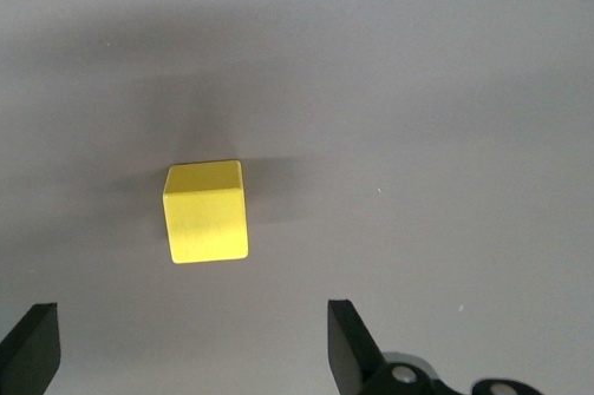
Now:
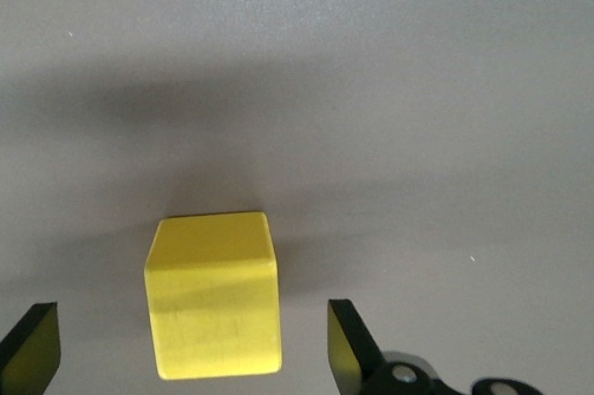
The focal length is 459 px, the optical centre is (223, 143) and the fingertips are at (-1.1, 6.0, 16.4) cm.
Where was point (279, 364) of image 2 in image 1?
[247, 253]
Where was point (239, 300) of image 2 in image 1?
[221, 214]
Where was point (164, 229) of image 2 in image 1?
[174, 171]
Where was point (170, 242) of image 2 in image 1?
[178, 179]
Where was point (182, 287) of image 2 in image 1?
[187, 206]
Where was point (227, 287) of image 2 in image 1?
[214, 206]
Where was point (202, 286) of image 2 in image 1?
[199, 205]
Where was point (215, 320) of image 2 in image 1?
[207, 226]
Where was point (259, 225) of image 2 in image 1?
[235, 169]
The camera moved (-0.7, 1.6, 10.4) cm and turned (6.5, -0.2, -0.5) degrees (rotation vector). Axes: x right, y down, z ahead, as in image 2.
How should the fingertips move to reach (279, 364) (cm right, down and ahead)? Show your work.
Match in image 1: (247, 253)
Lens distortion: small
Corrected for the turn = (247, 253) rotated by (-6.5, 0.2, 0.5) degrees = (248, 310)
Parallax in y = 310 − 364 = -54 px
Pixels from centre = 310 − 143 = 167 px
Depth = (focal length × move down − pixels from centre × move ahead) / parallax = (459 × 1.6 − 167 × 10.4) / (-54) = (734.4 − 1736.8) / (-54) = -1002.4 / (-54) = 18.6 cm
Right of the camera = (x − centre x) × depth / focal length = (279 − 223) × 18.6 / 459 = 2.3 cm
Down from the camera = (y − centre y) × depth / focal length = (364 − 143) × 18.6 / 459 = 9.0 cm
Offset = (right, down, depth) − fingertips = (2.3, 9.0, 18.6) − (-1.1, 6.0, 16.4) = (3.4, 3.0, 2.2) cm
If I closed now, would that point be between the fingertips? no
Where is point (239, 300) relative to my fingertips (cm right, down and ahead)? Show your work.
Match in image 1: (221, 214)
Lens distortion: small
Corrected for the turn = (221, 214) rotated by (-6.5, 0.2, 0.5) degrees = (222, 268)
Parallax in y = 268 − 300 = -32 px
Pixels from centre = 268 − 143 = 125 px
Depth = (focal length × move down − pixels from centre × move ahead) / parallax = (459 × 1.6 − 125 × 10.4) / (-32) = (734.4 − 1300) / (-32) = -565.6 / (-32) = 17.7 cm
Right of the camera = (x − centre x) × depth / focal length = (239 − 223) × 17.7 / 459 = 0.6 cm
Down from the camera = (y − centre y) × depth / focal length = (300 − 143) × 17.7 / 459 = 6.1 cm
Offset = (right, down, depth) − fingertips = (0.6, 6.1, 17.7) − (-1.1, 6.0, 16.4) = (1.7, 0.1, 1.3) cm
If I closed now, would that point be between the fingertips? maybe
